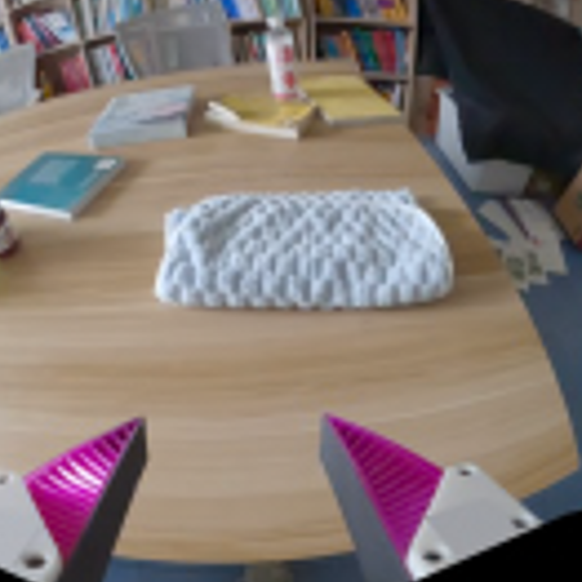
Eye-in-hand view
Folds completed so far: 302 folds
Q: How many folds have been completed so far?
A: 302 folds have been completed so far.
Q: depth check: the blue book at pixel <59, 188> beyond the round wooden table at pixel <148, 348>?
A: yes
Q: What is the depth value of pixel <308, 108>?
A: 755 mm
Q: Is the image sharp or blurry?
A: Blurry and low-resolution
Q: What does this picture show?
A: A two-fingered gripper faces a folded, textured cloth on a wooden table, with books, a bottle and bookshelves behind it.
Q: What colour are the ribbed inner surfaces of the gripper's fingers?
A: They are bright magenta pink.
